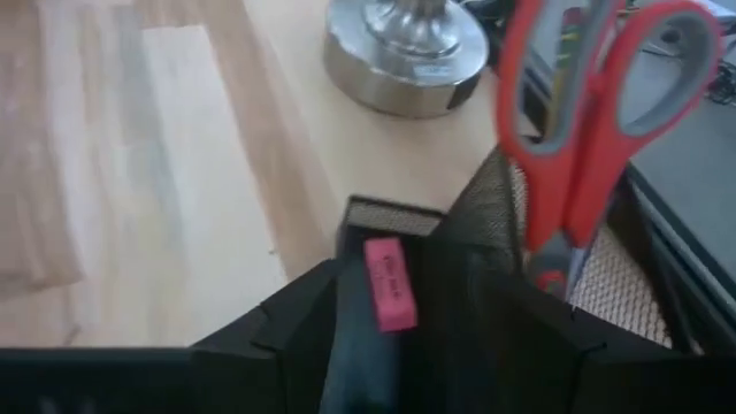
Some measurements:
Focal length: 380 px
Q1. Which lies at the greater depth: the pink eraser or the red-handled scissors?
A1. the pink eraser

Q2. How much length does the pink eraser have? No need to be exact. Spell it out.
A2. five centimetres

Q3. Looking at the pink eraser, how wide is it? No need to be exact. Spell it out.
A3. two centimetres

